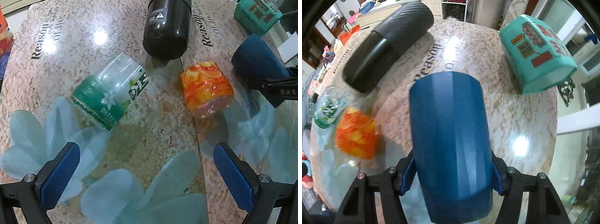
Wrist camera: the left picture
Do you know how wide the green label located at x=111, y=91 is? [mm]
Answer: about 52 mm
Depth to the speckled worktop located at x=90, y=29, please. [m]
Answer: about 0.257 m
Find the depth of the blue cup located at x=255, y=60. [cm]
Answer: about 20.4 cm
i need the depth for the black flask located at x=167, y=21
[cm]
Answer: about 19.7 cm
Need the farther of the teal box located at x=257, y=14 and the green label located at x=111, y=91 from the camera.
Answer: the teal box
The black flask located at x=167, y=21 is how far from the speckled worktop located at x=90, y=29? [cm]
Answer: about 14.6 cm
